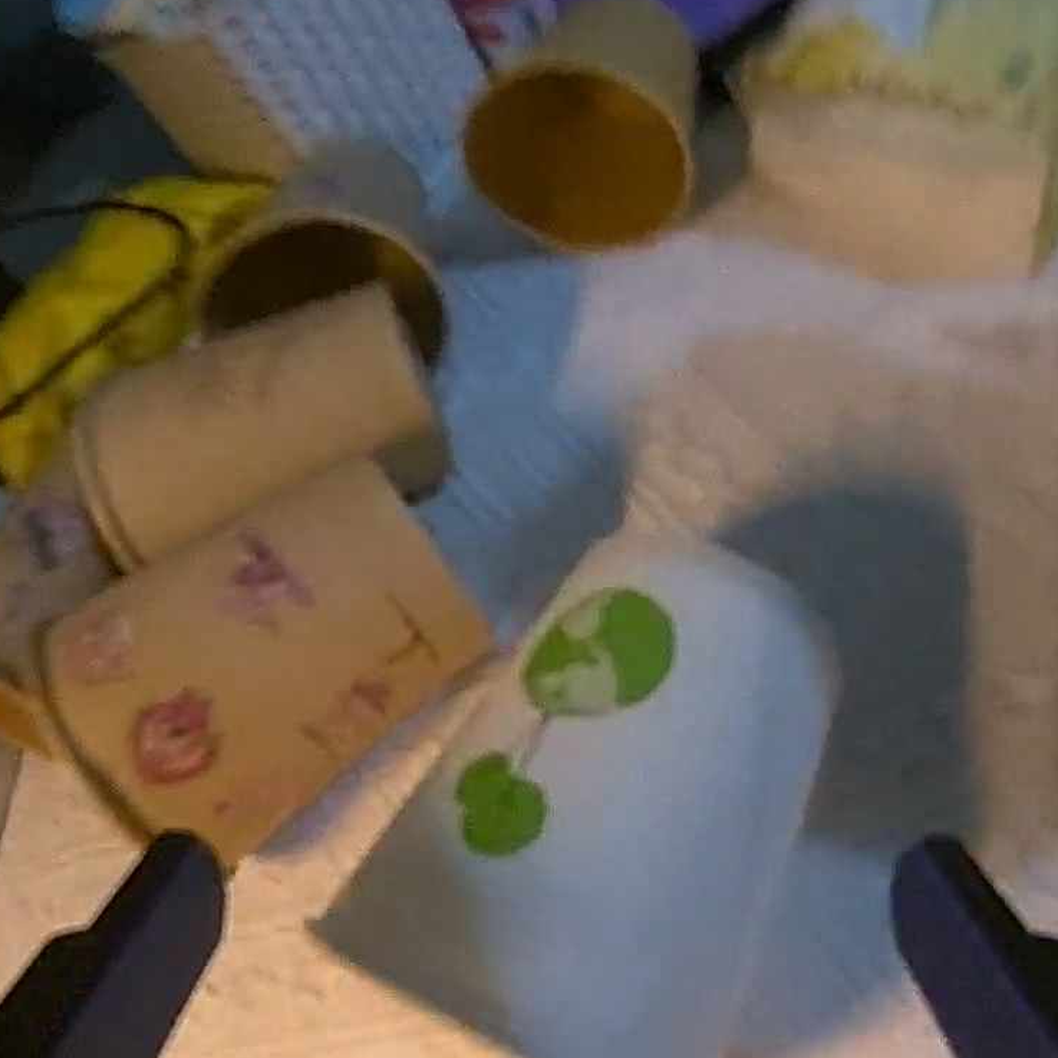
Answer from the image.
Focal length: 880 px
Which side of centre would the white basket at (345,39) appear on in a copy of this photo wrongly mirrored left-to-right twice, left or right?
Left
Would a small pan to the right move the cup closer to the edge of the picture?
Yes
